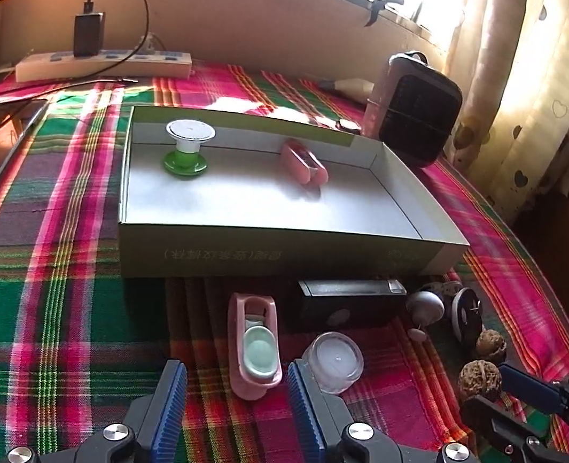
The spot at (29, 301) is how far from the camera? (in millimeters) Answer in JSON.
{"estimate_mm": 119}

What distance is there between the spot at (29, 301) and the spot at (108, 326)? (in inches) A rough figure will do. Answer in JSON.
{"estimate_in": 2}

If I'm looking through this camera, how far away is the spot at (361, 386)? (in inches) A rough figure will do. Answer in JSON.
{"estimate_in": 6}

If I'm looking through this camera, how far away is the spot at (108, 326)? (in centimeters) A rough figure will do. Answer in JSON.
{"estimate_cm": 13}

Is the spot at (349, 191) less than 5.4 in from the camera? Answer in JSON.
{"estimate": false}

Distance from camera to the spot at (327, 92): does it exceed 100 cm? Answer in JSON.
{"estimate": false}

